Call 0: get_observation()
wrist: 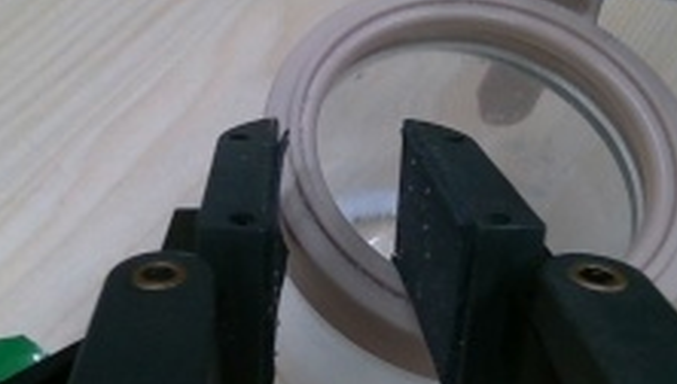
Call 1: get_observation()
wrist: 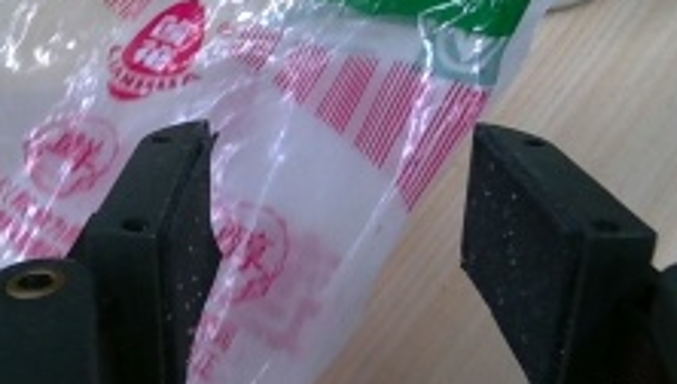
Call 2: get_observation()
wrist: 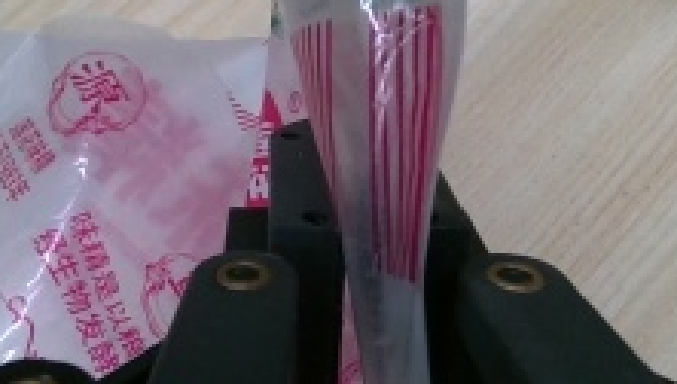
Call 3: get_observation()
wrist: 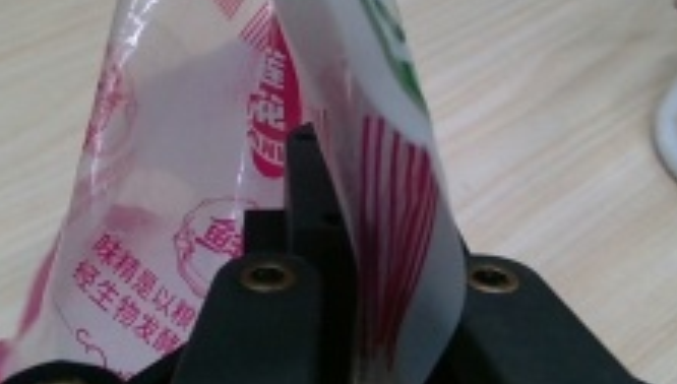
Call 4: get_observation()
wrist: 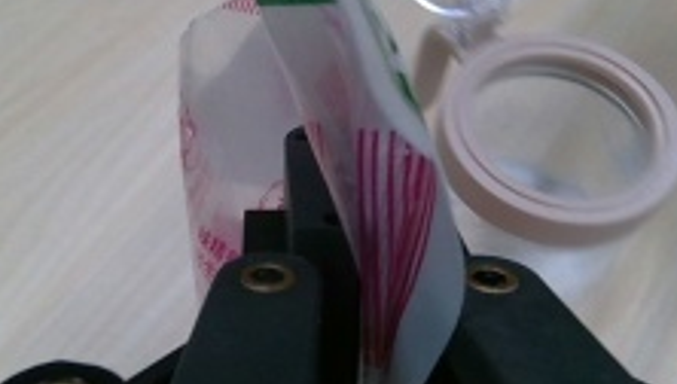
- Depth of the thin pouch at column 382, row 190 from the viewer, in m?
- 0.074 metres
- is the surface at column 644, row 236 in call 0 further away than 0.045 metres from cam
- yes
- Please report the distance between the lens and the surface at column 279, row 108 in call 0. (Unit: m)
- 0.116 metres
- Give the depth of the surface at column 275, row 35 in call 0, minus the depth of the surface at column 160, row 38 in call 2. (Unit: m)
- 0.089 metres
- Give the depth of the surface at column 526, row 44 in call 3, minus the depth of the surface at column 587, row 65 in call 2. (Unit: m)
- 0.169 metres
